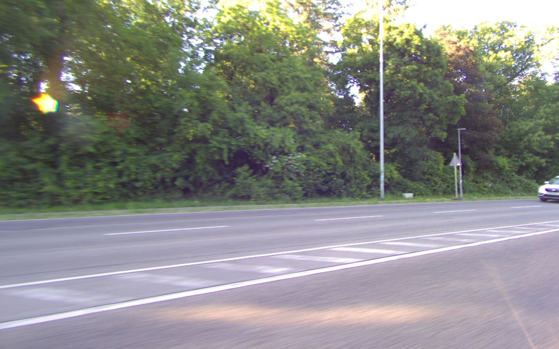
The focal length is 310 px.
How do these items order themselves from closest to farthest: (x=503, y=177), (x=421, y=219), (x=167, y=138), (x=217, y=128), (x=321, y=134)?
1. (x=421, y=219)
2. (x=167, y=138)
3. (x=217, y=128)
4. (x=321, y=134)
5. (x=503, y=177)

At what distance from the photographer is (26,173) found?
44.9 ft

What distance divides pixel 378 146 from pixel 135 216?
19787mm

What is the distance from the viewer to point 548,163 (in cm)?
3201

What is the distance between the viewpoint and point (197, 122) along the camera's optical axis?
18831 mm

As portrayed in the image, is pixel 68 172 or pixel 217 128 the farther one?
pixel 217 128

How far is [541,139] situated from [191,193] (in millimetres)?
33465

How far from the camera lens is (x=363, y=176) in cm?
2138

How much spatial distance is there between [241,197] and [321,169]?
5.28 m

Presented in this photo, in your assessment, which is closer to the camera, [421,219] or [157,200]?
[421,219]

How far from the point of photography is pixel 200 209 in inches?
470

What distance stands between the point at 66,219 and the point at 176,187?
7.42 meters

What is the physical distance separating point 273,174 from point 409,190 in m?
11.1

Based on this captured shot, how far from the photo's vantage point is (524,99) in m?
35.9

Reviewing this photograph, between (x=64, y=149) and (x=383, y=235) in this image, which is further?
(x=64, y=149)

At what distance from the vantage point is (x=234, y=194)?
60.1ft

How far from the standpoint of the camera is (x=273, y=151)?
18628mm

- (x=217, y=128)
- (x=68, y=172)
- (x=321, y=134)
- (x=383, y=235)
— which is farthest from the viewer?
(x=321, y=134)

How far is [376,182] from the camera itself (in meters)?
22.5

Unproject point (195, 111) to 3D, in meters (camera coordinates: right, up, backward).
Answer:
(-4.54, 3.32, -17.02)

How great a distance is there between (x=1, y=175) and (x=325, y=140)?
54.7 ft

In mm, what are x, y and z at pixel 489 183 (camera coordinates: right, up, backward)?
(19144, -827, -28261)

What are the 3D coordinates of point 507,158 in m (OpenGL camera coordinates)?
(21.88, 1.44, -29.71)
